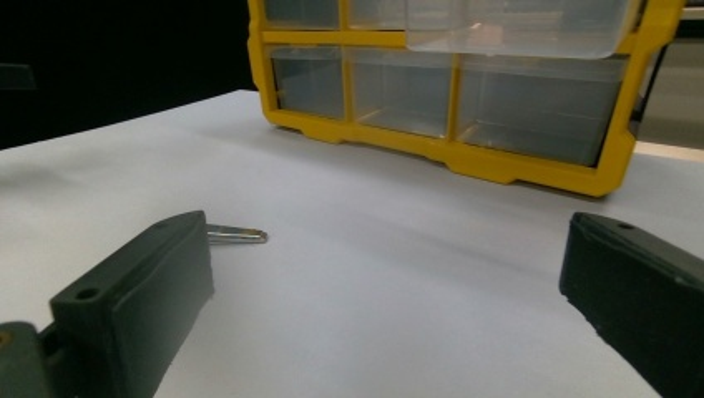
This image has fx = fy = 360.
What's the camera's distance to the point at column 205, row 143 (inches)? Close to 17.5 inches.
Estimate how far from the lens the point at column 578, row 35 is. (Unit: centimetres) Depth: 18.1 centimetres.
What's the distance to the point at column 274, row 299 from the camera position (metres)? 0.208 metres.
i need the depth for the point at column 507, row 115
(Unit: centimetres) That's 30.5 centimetres.
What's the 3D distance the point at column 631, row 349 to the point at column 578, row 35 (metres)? Around 0.167 metres, point to point.
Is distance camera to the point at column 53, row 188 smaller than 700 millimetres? yes
